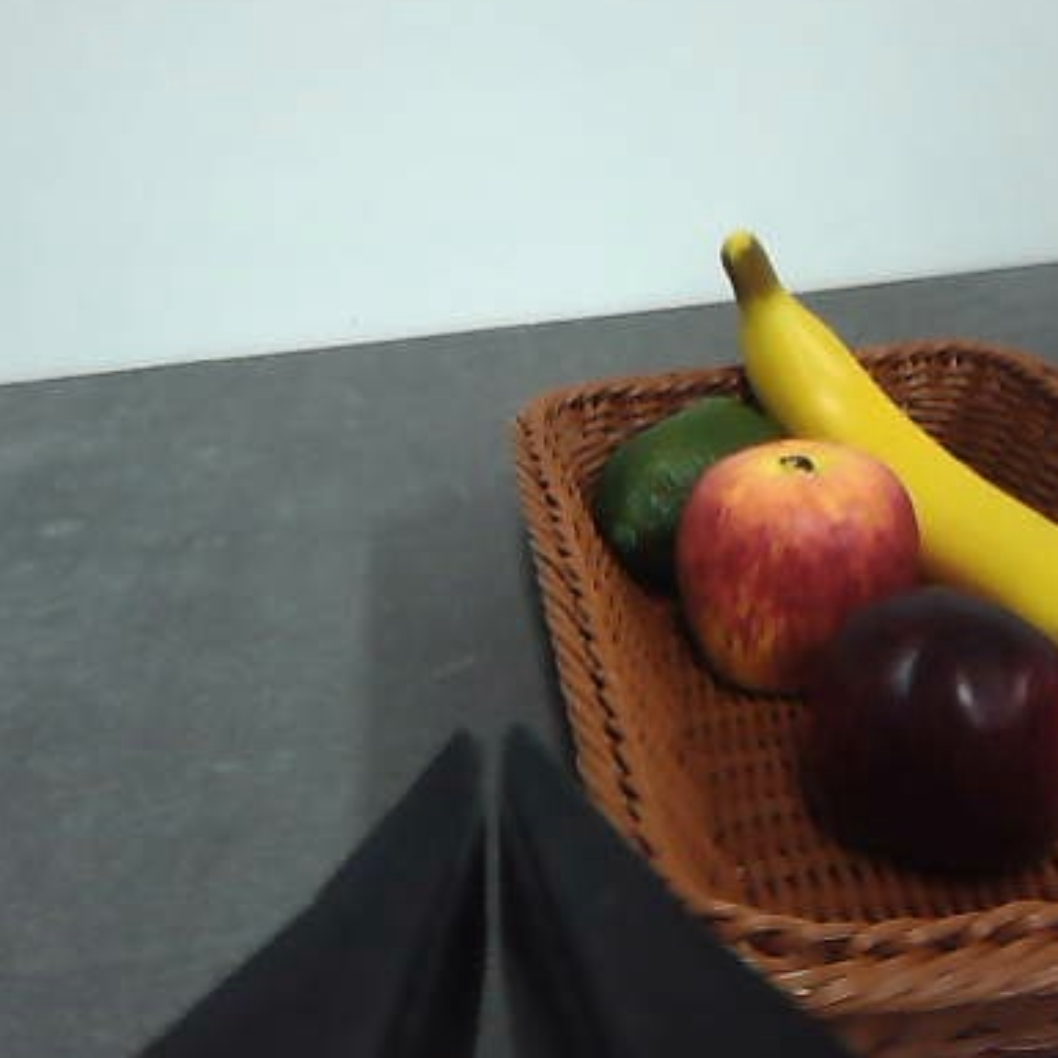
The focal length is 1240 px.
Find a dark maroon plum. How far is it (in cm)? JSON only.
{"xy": [946, 751], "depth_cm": 27.6}
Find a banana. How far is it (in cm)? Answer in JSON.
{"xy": [987, 545], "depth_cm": 36.4}
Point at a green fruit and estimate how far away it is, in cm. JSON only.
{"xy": [652, 471], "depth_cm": 41.1}
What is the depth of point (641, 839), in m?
0.243
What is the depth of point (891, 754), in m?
0.283
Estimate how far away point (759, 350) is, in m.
0.436
